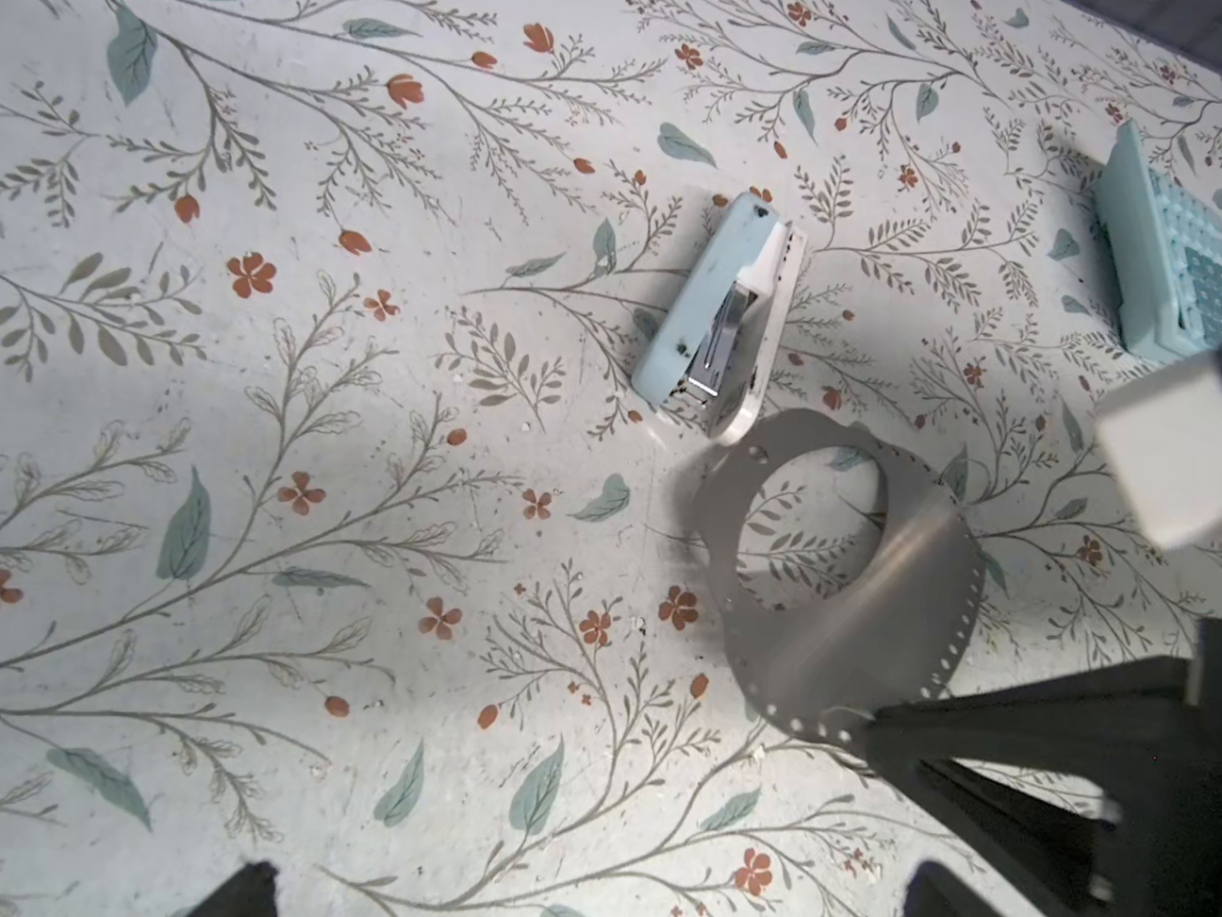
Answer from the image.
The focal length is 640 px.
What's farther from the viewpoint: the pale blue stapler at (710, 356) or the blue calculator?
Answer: the blue calculator
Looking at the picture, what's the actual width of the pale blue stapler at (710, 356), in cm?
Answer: 4.5 centimetres
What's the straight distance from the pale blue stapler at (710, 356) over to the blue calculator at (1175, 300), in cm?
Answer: 28.0 centimetres
